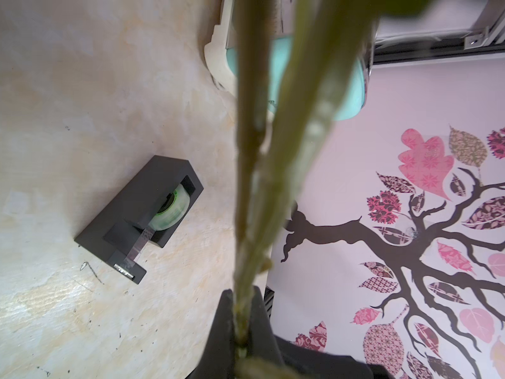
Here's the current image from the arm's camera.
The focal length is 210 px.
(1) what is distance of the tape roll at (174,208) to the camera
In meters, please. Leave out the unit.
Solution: 0.203
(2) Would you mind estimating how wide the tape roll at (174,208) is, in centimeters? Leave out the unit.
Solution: 2.2
